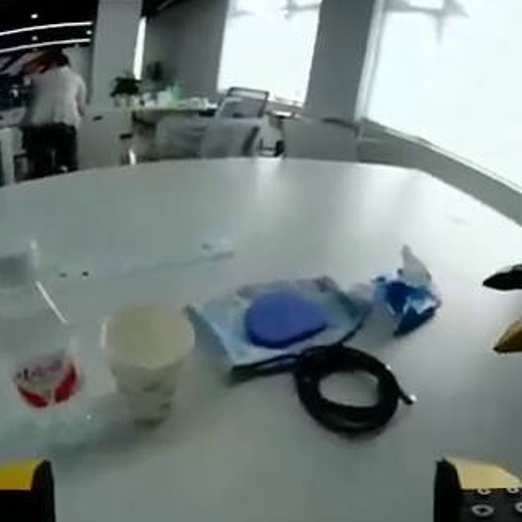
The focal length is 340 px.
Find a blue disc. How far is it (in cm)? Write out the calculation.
Pixel: (282, 320)
Edges: (244, 320), (327, 320)
Apparent size = 327 - 244 = 83 px
Real size: about 9.8 cm
Distance = focal length * real size / apparent size = 340 * 9.8 / 83 = 40.1 cm
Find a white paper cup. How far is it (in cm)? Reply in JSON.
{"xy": [149, 338], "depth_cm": 26.8}
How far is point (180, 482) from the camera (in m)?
0.245
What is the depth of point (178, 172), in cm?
81.7
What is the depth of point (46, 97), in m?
1.811
